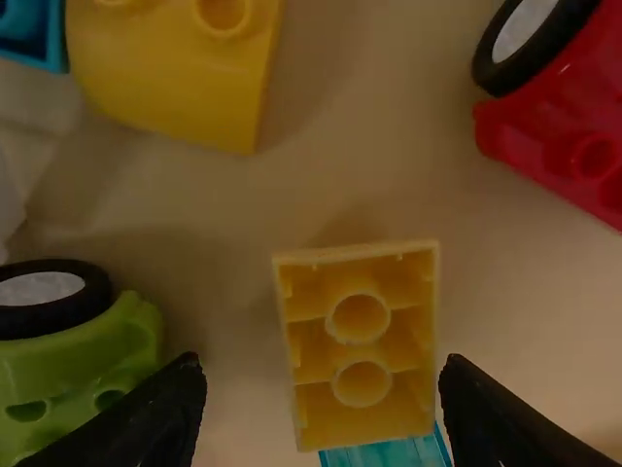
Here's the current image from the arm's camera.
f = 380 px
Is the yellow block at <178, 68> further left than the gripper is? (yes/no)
yes
